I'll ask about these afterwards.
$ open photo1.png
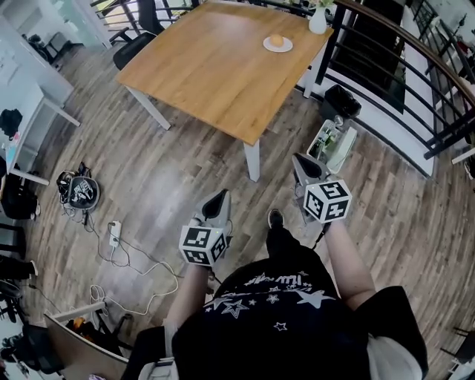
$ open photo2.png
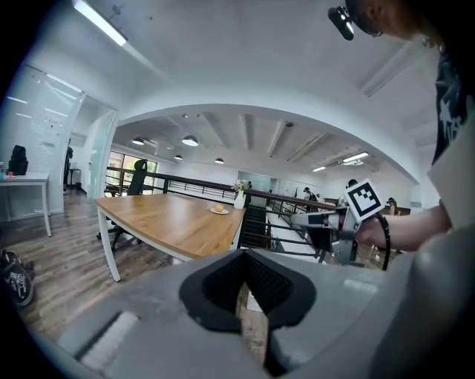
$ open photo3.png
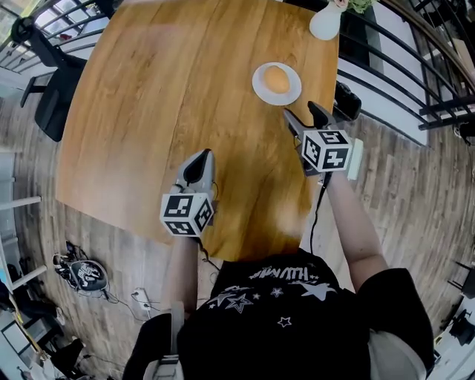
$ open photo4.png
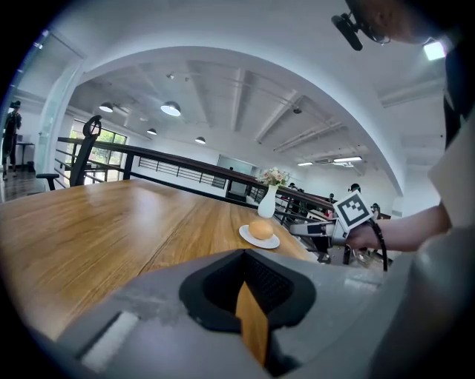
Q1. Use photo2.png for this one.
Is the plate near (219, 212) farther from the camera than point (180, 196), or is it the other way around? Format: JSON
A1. {"value": "point (180, 196)"}

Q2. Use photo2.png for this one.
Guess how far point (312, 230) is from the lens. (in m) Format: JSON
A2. {"value_m": 0.22}

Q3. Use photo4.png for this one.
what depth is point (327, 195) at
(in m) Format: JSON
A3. {"value_m": 4.31}

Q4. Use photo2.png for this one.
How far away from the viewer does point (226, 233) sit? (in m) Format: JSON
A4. {"value_m": 0.55}

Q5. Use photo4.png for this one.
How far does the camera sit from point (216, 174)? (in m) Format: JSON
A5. {"value_m": 0.84}

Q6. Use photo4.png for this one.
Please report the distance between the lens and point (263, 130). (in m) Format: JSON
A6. {"value_m": 4.37}

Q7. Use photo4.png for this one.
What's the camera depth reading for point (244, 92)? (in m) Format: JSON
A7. {"value_m": 2.69}

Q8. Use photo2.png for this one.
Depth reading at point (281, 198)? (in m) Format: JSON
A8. {"value_m": 1.35}

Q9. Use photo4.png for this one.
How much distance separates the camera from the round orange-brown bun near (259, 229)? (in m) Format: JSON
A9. {"value_m": 0.36}

